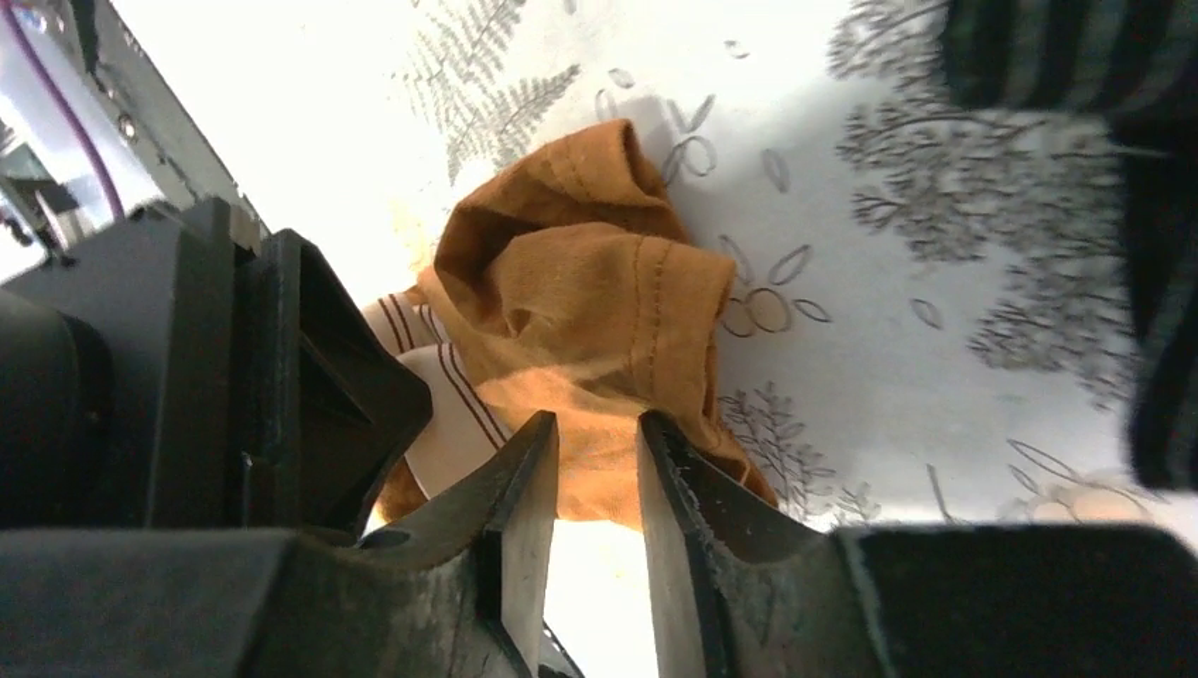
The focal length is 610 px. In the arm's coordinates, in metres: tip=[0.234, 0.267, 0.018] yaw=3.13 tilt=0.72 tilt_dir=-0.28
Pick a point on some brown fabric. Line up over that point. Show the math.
Brown fabric: at (571, 290)
Going straight down, the gripper lands at: (601, 421)
Gap right in the picture ~ -0.004 m
Gap up in the picture ~ 0.039 m
Picture right, in the arm's axes = (cos(yaw), sin(yaw)) = (cos(3.13), sin(3.13)) = (-1.000, 0.012)
Picture up, in the arm's axes = (-sin(yaw), cos(yaw)) = (-0.012, -1.000)
Move = gap right * picture right + gap up * picture up = -0.004 * (-1.000, 0.012) + 0.039 * (-0.012, -1.000) = (0.004, -0.039) m
Goal = tip + move = (0.234, 0.267) + (0.004, -0.039) = (0.238, 0.228) m
Distance to move = sqrt(0.004**2 + (-0.039)**2) = 0.039 m
Lined up already (within 0.02 m)? 0.039 >= 0.02, so no
